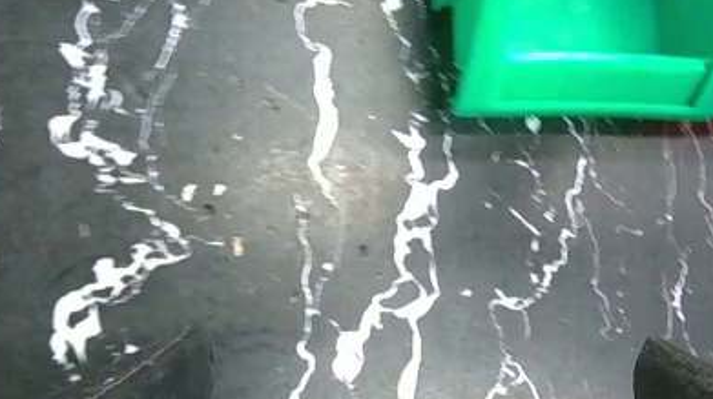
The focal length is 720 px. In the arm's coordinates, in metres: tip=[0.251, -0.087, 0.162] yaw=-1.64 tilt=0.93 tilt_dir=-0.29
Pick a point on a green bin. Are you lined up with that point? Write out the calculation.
Green bin: pixel (600, 2)
Where the gripper would land if lowered straight down: (320, 314)
Error right in the picture ≈ 0.126 m
Error up in the picture ≈ 0.143 m
Picture right, in the arm's axes = (cos(yaw), sin(yaw)) = (cos(-1.64), sin(-1.64)) = (-0.069, -0.998)
Picture up, in the arm's axes = (-sin(yaw), cos(yaw)) = (0.998, -0.069)
Move = error right · picture right + error up · picture up = 0.126 · (-0.069, -0.998) + 0.143 · (0.998, -0.069) = (0.134, -0.136) m
Target = tip + move = (0.251, -0.087) + (0.134, -0.136) = (0.385, -0.223) m
Distance to move = √(0.134² + (-0.136)²) = 0.191 m
Lined up (within 0.02 m)? 0.191 ≥ 0.02, so no
